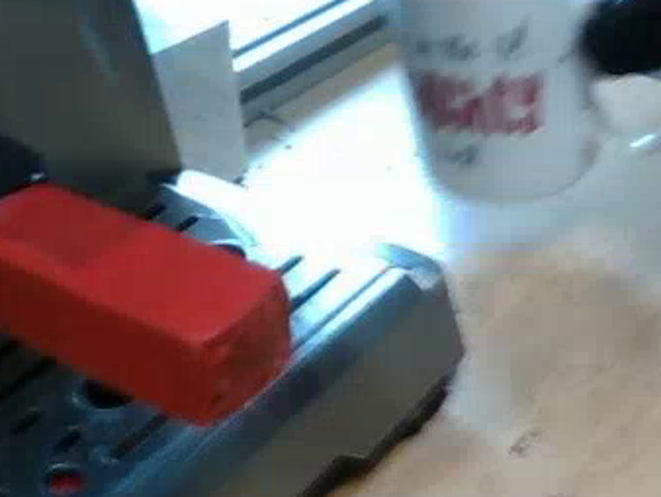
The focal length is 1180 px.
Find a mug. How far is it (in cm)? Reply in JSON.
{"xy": [497, 65], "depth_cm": 45.6}
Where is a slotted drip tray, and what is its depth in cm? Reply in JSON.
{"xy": [214, 449], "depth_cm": 34.0}
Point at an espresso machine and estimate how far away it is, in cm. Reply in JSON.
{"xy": [18, 75], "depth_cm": 39.2}
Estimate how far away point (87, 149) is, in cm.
42.9
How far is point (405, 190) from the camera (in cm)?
56.5
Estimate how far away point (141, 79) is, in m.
0.444
